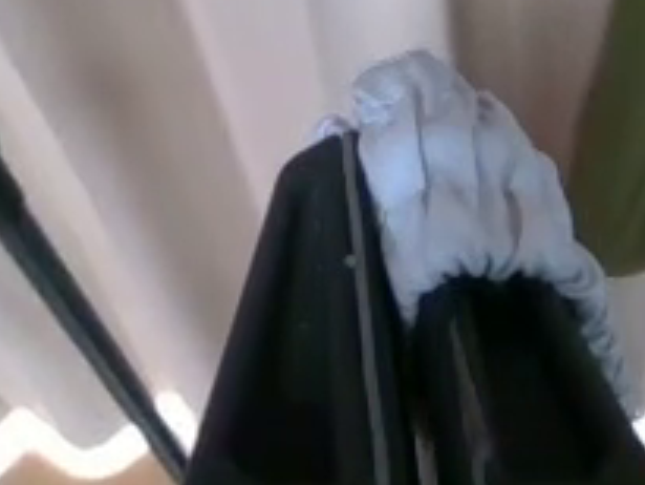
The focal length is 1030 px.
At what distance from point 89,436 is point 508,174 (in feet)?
4.05

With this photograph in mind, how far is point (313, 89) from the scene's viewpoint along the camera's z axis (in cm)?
76.1

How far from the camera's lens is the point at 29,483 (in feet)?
4.30

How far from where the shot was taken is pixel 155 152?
806mm

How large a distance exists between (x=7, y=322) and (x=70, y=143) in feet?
1.16

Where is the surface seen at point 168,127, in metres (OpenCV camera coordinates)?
(-0.123, -0.090, 0.796)

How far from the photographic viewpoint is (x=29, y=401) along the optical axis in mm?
1213

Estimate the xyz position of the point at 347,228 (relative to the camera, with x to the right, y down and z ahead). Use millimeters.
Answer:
(2, -2, 104)

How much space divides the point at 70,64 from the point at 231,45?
12.9 cm

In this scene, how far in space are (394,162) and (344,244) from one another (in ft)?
0.05

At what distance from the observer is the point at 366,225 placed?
0.348 ft

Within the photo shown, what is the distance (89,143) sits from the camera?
2.456 ft

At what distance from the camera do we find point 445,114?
120 mm

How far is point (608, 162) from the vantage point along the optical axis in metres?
0.71

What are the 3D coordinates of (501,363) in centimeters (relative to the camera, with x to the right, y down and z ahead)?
(1.5, 1.1, 9.0)

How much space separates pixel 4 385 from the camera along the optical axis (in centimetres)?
117.5
